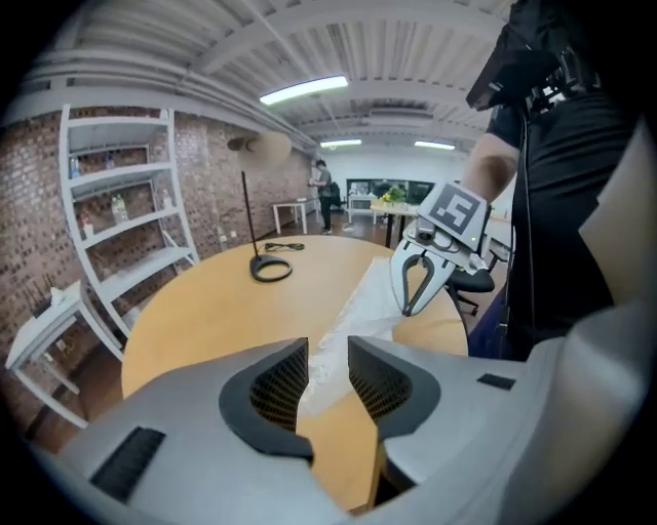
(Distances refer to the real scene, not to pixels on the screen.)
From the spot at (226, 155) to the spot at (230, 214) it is 1.1 m.
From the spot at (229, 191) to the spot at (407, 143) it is 5.4 m.
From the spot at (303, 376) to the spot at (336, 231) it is 3.7 m.
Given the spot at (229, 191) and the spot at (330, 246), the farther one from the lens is the spot at (229, 191).
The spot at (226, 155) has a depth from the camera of 2.1 m.
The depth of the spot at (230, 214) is 2.4 m.
